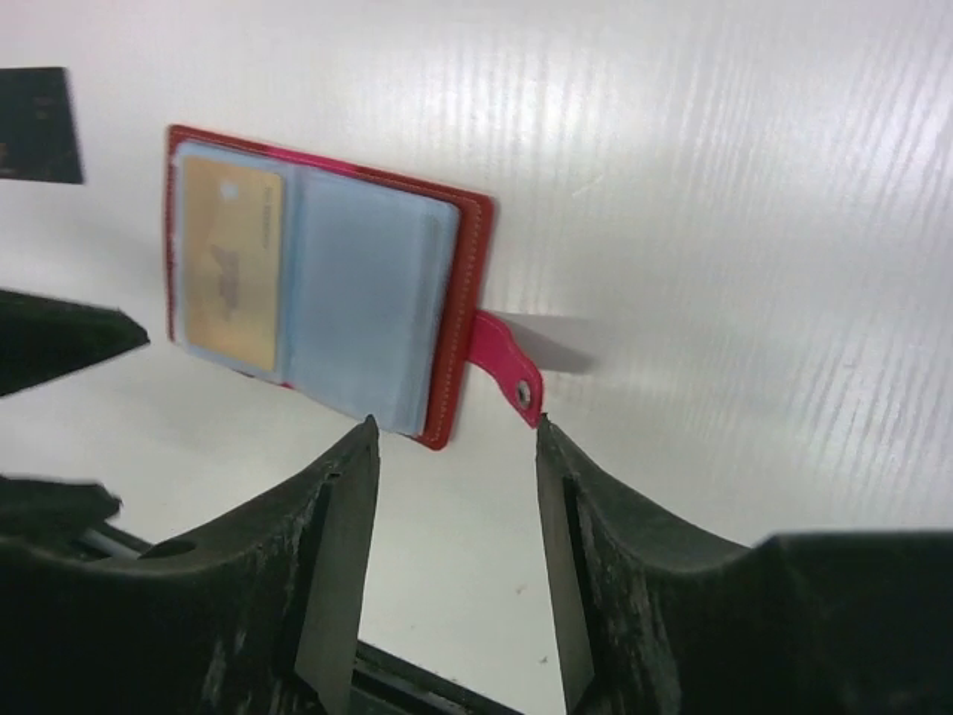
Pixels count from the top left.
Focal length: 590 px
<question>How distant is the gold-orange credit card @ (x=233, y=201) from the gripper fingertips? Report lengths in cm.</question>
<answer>Roughly 15.8 centimetres.</answer>
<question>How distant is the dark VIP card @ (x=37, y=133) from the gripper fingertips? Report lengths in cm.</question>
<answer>Roughly 29.3 centimetres.</answer>
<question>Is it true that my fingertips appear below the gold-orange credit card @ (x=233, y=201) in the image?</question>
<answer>Yes.</answer>
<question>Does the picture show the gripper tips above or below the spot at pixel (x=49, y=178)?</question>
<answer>Below.</answer>
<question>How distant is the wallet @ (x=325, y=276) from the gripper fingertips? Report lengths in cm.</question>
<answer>Roughly 11.2 centimetres.</answer>
